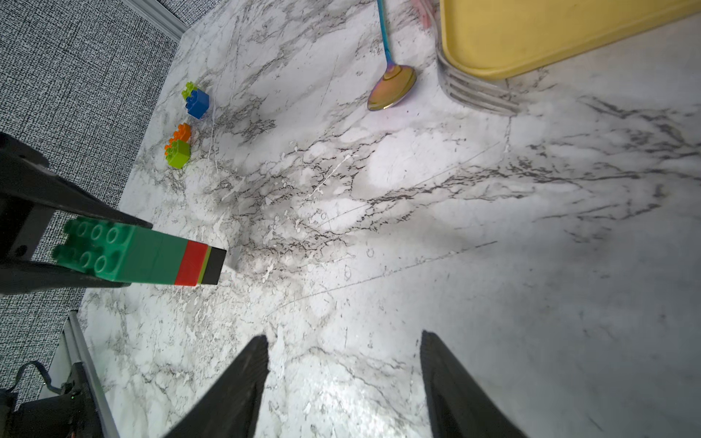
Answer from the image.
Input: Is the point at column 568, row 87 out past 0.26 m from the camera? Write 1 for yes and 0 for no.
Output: 0
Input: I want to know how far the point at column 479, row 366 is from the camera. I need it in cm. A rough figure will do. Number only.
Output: 12
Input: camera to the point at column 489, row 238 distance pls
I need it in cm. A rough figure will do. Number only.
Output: 13
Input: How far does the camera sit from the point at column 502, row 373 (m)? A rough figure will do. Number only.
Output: 0.12
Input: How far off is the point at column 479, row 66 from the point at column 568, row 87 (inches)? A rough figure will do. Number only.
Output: 2
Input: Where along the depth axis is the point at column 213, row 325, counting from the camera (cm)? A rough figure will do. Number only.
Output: 25
